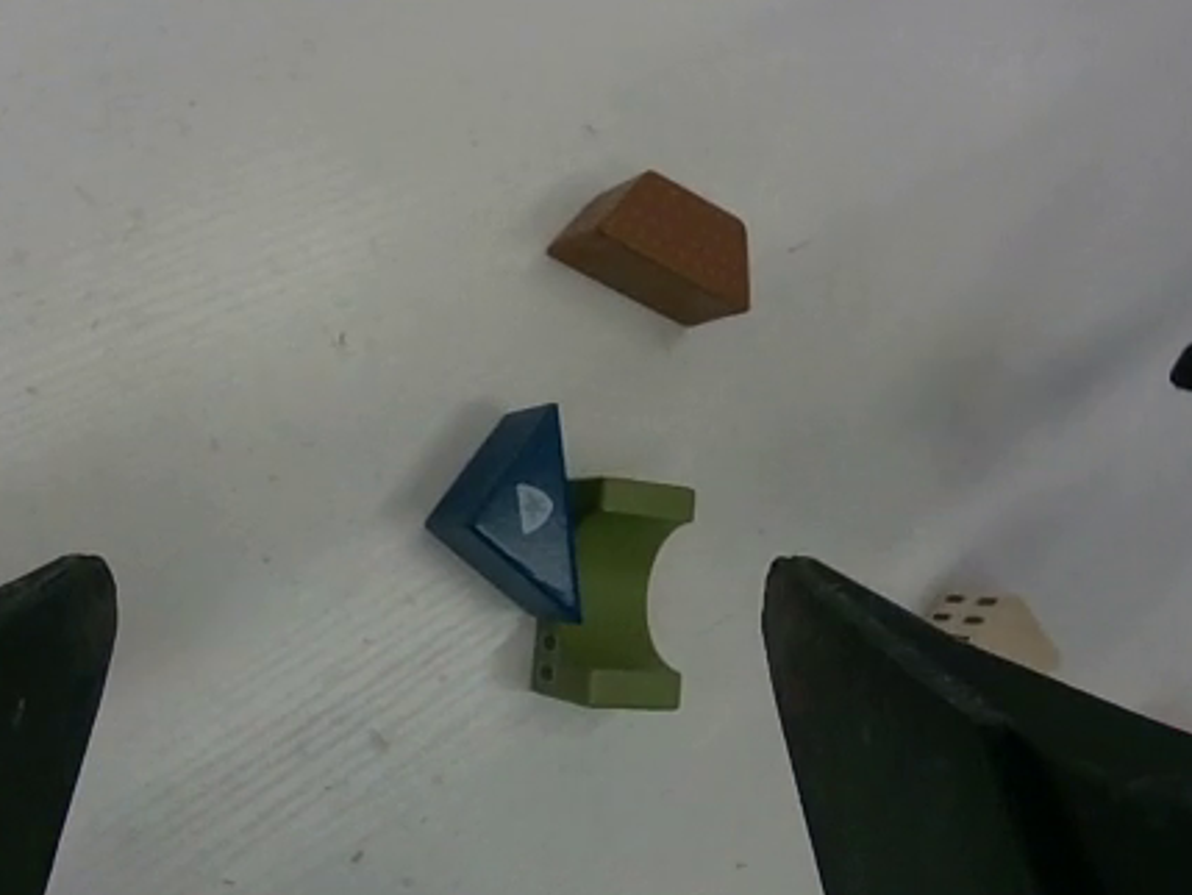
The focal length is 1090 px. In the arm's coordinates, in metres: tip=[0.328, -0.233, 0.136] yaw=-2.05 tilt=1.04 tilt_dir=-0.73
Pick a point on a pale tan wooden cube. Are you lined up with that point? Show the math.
Pale tan wooden cube: at (990, 621)
Spot straight below the gripper: (232, 628)
Gap right in the image ≈ 0.240 m
Gap up in the image ≈ 0.003 m
Image right, in the arm's axes = (cos(yaw), sin(yaw)) = (cos(-2.05), sin(-2.05)) = (-0.461, -0.887)
Image up, in the arm's axes = (-sin(yaw), cos(yaw)) = (0.887, -0.461)
Move = gap right × image right + gap up × image up = 0.240 × (-0.461, -0.887) + 0.003 × (0.887, -0.461) = (-0.108, -0.214) m
Target = tip + move = (0.328, -0.233) + (-0.108, -0.214) = (0.220, -0.447) m
Distance to move = √((-0.108)² + (-0.214)²) = 0.240 m
Lined up (within 0.02 m)? 0.240 ≥ 0.02, so no
